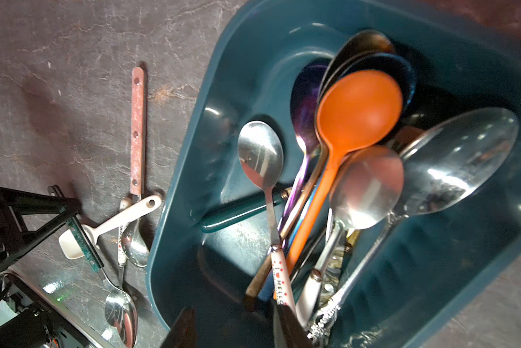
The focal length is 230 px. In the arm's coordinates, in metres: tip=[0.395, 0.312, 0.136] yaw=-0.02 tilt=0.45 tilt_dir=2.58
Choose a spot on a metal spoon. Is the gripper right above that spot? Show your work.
Metal spoon: at (451, 162)
Going straight down, the gripper lands at: (283, 229)
Error right in the picture ~ 0.085 m
Error up in the picture ~ 0.056 m
Picture right, in the arm's axes = (cos(yaw), sin(yaw)) = (cos(-0.02), sin(-0.02)) = (1.000, -0.020)
Picture up, in the arm's axes = (-sin(yaw), cos(yaw)) = (0.020, 1.000)
Move = error right * picture right + error up * picture up = 0.085 * (1.000, -0.020) + 0.056 * (0.020, 1.000) = (0.086, 0.054) m
New position = tip + move = (0.395, 0.312) + (0.086, 0.054) = (0.481, 0.366) m
Length of the move = sqrt(0.086**2 + 0.054**2) = 0.102 m
Lined up (within 0.02 m)? 0.102 >= 0.02, so no
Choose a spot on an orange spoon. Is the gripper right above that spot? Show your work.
Orange spoon: at (360, 104)
Going straight down, the gripper lands at: (283, 229)
Error right in the picture ~ 0.041 m
Error up in the picture ~ 0.082 m
Picture right, in the arm's axes = (cos(yaw), sin(yaw)) = (cos(-0.02), sin(-0.02)) = (1.000, -0.020)
Picture up, in the arm's axes = (-sin(yaw), cos(yaw)) = (0.020, 1.000)
Move = error right * picture right + error up * picture up = 0.041 * (1.000, -0.020) + 0.082 * (0.020, 1.000) = (0.043, 0.081) m
New position = tip + move = (0.395, 0.312) + (0.043, 0.081) = (0.438, 0.393) m
Length of the move = sqrt(0.043**2 + 0.081**2) = 0.092 m
Lined up (within 0.02 m)? 0.092 >= 0.02, so no
